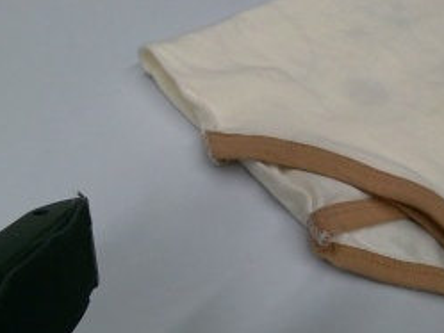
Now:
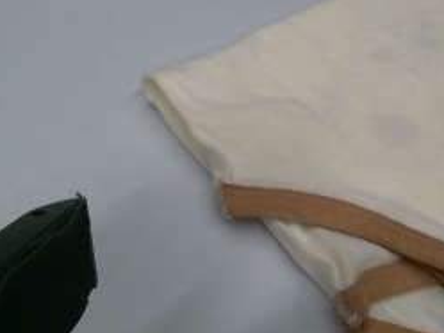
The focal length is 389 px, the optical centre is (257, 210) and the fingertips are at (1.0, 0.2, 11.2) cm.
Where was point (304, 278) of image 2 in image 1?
[281, 211]
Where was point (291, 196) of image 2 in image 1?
[269, 142]
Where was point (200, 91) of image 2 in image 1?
[189, 59]
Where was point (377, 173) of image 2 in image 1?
[349, 126]
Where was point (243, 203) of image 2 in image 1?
[226, 147]
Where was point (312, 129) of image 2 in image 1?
[290, 90]
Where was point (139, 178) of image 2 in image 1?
[135, 133]
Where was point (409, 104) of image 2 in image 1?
[380, 71]
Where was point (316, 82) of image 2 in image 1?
[295, 54]
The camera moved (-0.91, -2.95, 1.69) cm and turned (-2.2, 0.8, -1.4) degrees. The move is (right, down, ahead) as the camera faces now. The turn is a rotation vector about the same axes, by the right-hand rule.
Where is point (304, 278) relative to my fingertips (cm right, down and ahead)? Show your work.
Same point in image 1: (281, 211)
Lens distortion: small
Corrected for the turn = (281, 211) rotated by (2.2, -0.8, 1.4) degrees = (276, 197)
Disparity in y = 197 - 278 = -81 px
Pixels from centre = 197 - 210 = -13 px
Depth = (focal length × move down - pixels from centre × move ahead) / disparity = (389 × (-2.95) - (-13) × 1.69) / (-81) = (-1147.55 - (-21.97)) / (-81) = -1125.58 / (-81) = 13.9 cm
Right of the camera = (x - centre x) × depth / focal length = (304 - 257) × 13.9 / 389 = 1.7 cm
Down from the camera = (y - centre y) × depth / focal length = (278 - 210) × 13.9 / 389 = 2.4 cm
Offset = (right, down, depth) - fingertips = (1.7, 2.4, 13.9) - (1.0, 0.2, 11.2) = (0.7, 2.2, 2.7) cm
Between the fingers? no
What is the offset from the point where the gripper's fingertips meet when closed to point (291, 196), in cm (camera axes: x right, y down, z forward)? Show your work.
Same point in image 1: (269, 142)
Lens distortion: small
Corrected for the turn = (269, 142) rotated by (2.2, -0.8, 1.4) degrees = (265, 127)
Disparity in y = 127 - 196 = -69 px
Pixels from centre = 127 - 210 = -83 px
Depth = (focal length × move down - pixels from centre × move ahead) / disparity = (389 × (-2.95) - (-83) × 1.69) / (-69) = (-1147.55 - (-140.27)) / (-69) = -1007.28 / (-69) = 14.6 cm
Right of the camera = (x - centre x) × depth / focal length = (291 - 257) × 14.6 / 389 = 1.3 cm
Down from the camera = (y - centre y) × depth / focal length = (196 - 210) × 14.6 / 389 = -0.5 cm
Offset = (right, down, depth) - fingertips = (1.3, -0.5, 14.6) - (1.0, 0.2, 11.2) = (0.3, -0.7, 3.4) cm
Between the fingers? no
